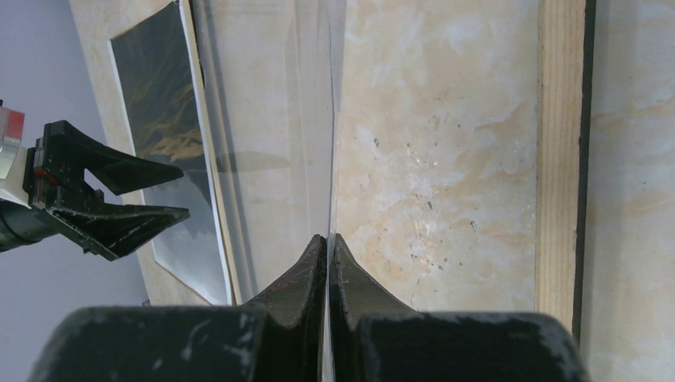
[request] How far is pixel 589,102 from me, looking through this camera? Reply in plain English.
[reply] The camera is 6.0 in from pixel 589,102.
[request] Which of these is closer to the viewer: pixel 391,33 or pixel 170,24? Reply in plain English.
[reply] That's pixel 391,33.
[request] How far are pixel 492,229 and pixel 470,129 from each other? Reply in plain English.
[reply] I'd say 2.3 in.
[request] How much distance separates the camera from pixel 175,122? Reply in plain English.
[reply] The camera is 17.9 in from pixel 175,122.
